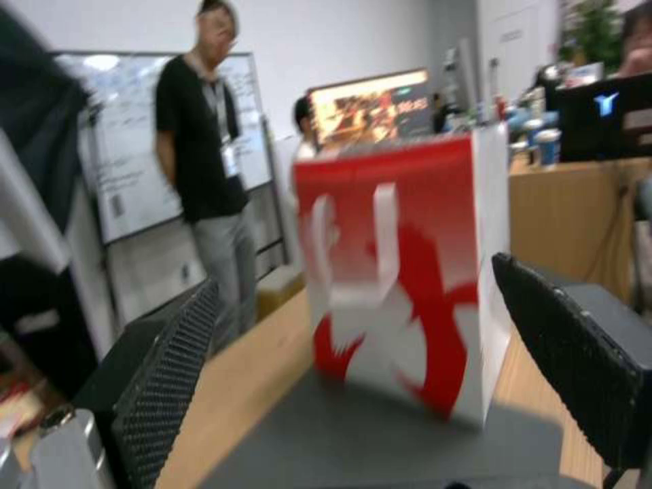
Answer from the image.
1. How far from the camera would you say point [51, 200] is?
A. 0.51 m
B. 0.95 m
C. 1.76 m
B.
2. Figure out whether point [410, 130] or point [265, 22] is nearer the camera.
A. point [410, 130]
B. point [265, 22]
A.
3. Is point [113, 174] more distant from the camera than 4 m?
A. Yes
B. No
B.
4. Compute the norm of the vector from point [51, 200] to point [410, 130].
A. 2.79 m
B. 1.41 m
B.
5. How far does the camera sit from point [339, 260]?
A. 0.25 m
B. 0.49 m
B.
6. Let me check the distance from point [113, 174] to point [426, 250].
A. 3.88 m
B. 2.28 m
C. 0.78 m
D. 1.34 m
B.
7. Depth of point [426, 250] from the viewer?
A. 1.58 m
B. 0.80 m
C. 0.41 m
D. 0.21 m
C.
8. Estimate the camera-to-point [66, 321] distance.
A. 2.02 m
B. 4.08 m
A.
